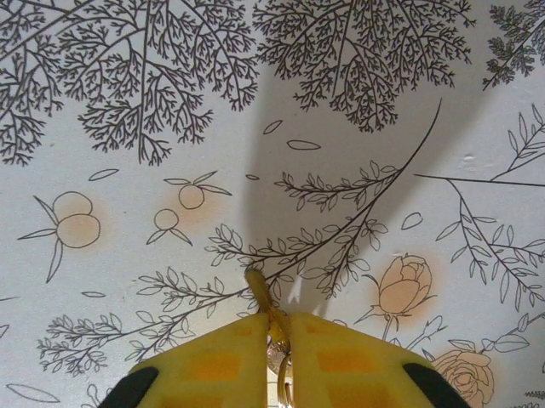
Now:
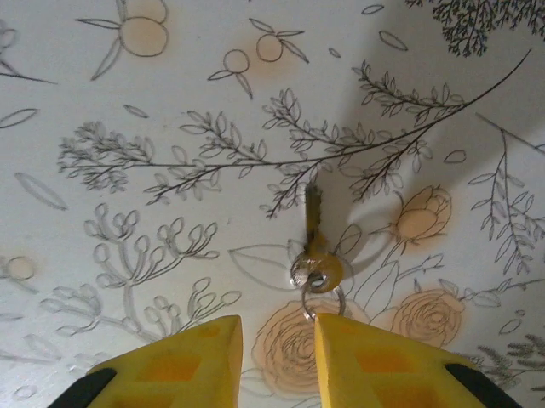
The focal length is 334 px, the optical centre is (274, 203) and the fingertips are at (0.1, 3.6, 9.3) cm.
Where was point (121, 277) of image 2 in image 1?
out of view
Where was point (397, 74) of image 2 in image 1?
[319, 171]
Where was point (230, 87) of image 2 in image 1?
[168, 242]
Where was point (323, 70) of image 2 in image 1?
[248, 196]
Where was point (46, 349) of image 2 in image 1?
out of view
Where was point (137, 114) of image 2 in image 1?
[95, 296]
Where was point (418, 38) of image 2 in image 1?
[326, 133]
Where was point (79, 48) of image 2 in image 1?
[28, 260]
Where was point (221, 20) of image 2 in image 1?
[140, 191]
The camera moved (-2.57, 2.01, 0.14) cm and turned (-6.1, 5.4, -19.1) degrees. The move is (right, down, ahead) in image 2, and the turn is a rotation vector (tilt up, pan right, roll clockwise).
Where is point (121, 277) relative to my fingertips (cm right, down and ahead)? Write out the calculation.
Same point in image 1: out of view, so can't triangulate
Estimated depth ≈ 9.5 cm
Right of the camera = (x − centre x) × depth / focal length = (121 − 274) × 9.5 / 334 = -4.4 cm
Down from the camera = (y − centre y) × depth / focal length = (277 − 203) × 9.5 / 334 = 2.1 cm
From the fingertips = (right, down, depth) − fingertips = (-4.4, 2.1, 9.5) − (0.1, 3.6, 9.3) = (-4.5, -1.5, 0.2) cm
If I closed now, would that point be between the fingertips? maybe
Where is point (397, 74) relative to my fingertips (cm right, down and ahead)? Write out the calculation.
Same point in image 1: (319, 171)
Lens distortion: small
Without the rotation = (319, 171) rotated by (6.1, -5.4, 19.1) degrees = (302, 147)
Parallax in x = 302 − 397 = -95 px
Pixels from centre = 302 − 274 = 28 px
Depth = (focal length × move right − pixels from centre × move ahead) / parallax = (334 × (-2.57) − 28 × 0.14) / (-95) = (-858.38 − 3.92) / (-95) = -862.3 / (-95) = 9.1 cm
Right of the camera = (x − centre x) × depth / focal length = (397 − 274) × 9.1 / 334 = 3.4 cm
Down from the camera = (y − centre y) × depth / focal length = (74 − 203) × 9.1 / 334 = -3.5 cm
From the fingertips = (right, down, depth) − fingertips = (3.4, -3.5, 9.1) − (0.1, 3.6, 9.3) = (3.3, -7.1, -0.2) cm
If I closed now, would that point be between the fingertips? no
